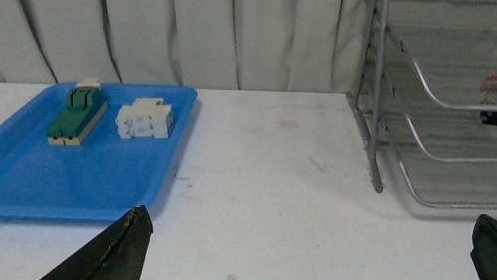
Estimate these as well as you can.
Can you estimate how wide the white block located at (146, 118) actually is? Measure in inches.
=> 3.3in wide.
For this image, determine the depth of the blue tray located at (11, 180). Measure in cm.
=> The depth is 51.0cm.
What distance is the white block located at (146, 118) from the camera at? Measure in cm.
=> 59.4cm.
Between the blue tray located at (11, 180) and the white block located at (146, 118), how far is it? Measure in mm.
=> Looks like 190mm.
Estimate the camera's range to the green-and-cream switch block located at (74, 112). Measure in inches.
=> 24.2in from the camera.
